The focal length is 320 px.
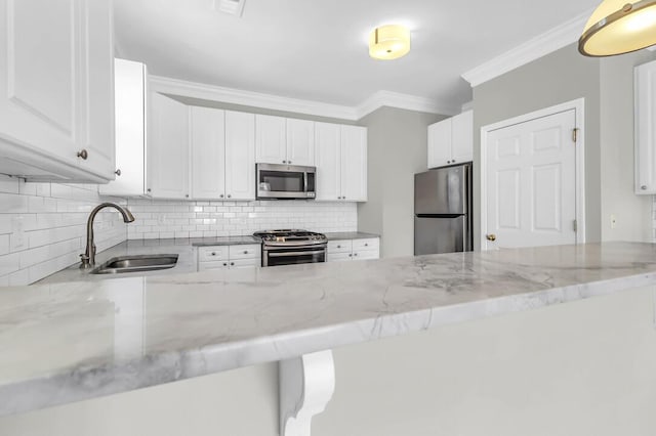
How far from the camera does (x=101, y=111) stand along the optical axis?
49.9 inches

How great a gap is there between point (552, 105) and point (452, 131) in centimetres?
114

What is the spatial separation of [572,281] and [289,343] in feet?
1.65

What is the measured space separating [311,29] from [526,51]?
177 cm

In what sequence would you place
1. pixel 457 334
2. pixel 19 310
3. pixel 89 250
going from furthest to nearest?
pixel 89 250 → pixel 457 334 → pixel 19 310

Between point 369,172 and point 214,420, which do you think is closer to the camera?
point 214,420

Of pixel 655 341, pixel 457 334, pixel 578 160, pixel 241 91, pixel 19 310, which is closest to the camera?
pixel 19 310

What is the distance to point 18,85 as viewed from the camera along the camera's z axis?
0.71 metres

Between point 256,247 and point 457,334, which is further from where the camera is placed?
point 256,247

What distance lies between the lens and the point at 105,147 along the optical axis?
1316 millimetres

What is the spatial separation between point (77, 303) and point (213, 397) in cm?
26

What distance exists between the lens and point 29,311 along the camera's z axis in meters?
0.40

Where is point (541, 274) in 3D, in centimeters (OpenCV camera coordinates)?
(40, 11, 61)

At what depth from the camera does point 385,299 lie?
17.9 inches

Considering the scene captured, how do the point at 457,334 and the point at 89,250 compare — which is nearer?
the point at 457,334

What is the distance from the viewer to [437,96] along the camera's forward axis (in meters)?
3.78

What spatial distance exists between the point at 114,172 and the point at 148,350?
1.44 metres

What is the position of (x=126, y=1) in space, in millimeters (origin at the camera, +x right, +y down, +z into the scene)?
(-1314, -1415, 2096)

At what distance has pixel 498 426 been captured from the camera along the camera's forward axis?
782 millimetres

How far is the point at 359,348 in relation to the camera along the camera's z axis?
0.65 meters

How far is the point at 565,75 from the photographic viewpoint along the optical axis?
2.41m

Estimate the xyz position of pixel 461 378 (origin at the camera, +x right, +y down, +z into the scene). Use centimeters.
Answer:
(31, 37, 74)

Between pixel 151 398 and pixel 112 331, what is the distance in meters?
0.25
